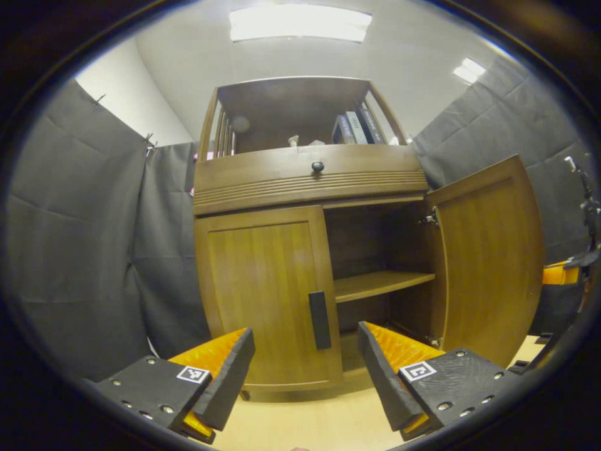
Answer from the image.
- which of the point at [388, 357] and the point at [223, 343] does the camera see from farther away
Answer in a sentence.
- Of the point at [388, 357] and the point at [223, 343], the one with the larger depth is the point at [223, 343].
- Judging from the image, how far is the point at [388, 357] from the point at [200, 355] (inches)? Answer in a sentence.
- In the real scene, the point at [388, 357] and the point at [200, 355] are separated by 4 inches, point to point.
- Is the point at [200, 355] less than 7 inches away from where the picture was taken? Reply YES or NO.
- YES
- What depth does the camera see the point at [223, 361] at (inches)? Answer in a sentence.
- The distance from the camera to the point at [223, 361] is 3 inches.
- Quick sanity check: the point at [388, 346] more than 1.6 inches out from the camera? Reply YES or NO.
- YES
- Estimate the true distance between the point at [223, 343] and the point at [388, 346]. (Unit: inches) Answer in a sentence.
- The point at [223, 343] and the point at [388, 346] are 4 inches apart.
